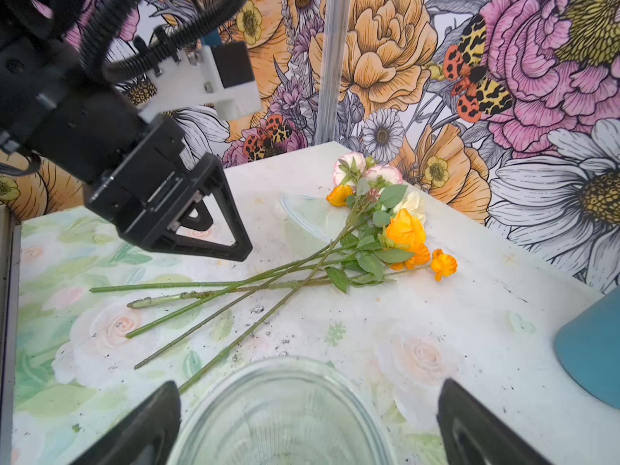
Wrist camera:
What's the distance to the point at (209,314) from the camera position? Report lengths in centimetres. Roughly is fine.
33 centimetres

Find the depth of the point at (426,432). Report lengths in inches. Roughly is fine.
10 inches

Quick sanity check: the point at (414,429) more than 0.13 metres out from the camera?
Yes

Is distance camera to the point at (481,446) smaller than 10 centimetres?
Yes

